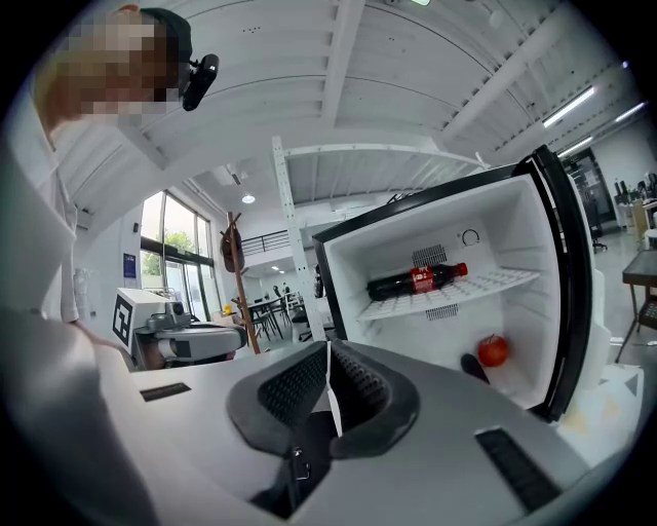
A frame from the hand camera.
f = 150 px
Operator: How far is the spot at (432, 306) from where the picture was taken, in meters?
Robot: Approx. 0.23 meters
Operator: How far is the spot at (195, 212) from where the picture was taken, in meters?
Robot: Approx. 4.68 meters
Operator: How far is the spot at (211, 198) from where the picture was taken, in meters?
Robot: Approx. 4.50 meters
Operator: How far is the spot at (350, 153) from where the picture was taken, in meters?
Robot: Approx. 0.77 meters
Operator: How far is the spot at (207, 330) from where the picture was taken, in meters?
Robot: Approx. 0.14 meters
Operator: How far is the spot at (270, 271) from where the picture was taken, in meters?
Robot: Approx. 6.16 meters
